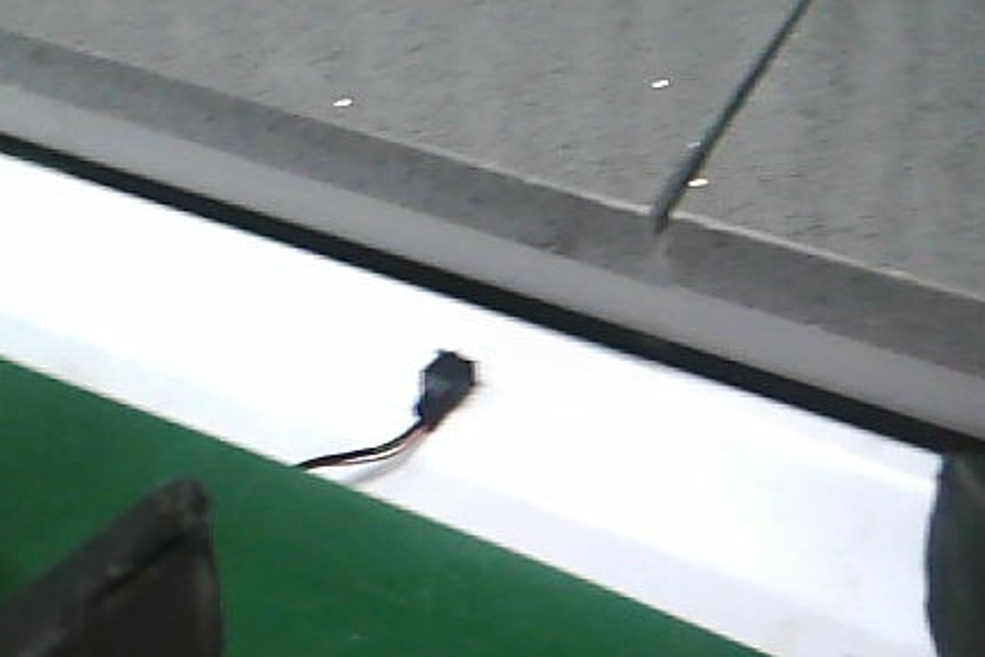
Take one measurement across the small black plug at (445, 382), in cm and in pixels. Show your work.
True size ≈ 3.6 cm
Endpoints: (418, 416), (465, 359)
Apparent size = √((465 − 418)² + (416 − 359)²) = 74 px
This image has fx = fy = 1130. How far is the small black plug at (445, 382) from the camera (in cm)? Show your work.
Distance from the camera = focal length × true size / apparent size = 1130 × 3.6 / 74 = 55.0 cm
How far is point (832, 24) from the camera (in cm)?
64.4
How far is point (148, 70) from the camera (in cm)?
56.8
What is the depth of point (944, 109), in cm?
57.0
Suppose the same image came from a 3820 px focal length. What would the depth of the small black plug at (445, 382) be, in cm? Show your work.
Distance from the camera = focal length × true size / apparent size = 3820 × 3.6 / 74 = 185.8 cm
